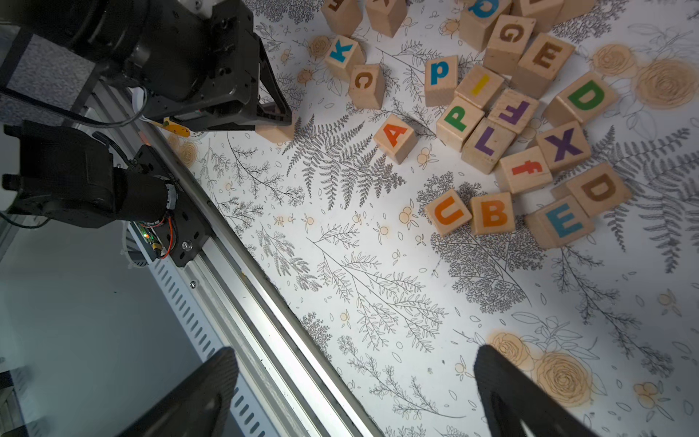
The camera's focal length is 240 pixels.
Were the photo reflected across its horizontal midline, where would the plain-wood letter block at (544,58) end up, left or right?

right

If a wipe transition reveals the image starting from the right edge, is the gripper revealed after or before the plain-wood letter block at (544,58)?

after

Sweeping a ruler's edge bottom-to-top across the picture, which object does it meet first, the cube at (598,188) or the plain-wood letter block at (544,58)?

the cube

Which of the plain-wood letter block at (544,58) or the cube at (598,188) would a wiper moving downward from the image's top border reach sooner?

the plain-wood letter block

